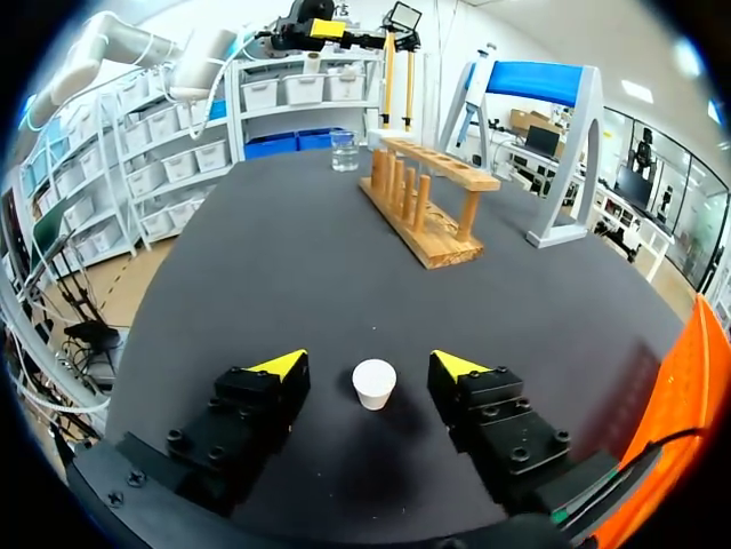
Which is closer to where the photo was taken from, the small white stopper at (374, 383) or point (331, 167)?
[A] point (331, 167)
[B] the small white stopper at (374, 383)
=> B
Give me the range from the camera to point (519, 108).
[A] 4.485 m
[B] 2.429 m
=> B
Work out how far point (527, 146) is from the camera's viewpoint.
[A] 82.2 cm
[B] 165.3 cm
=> B
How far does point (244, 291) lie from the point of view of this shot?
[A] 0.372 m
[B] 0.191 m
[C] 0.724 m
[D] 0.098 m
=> B
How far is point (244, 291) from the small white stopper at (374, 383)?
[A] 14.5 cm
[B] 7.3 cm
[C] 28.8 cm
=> A
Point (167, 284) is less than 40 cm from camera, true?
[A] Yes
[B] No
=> A
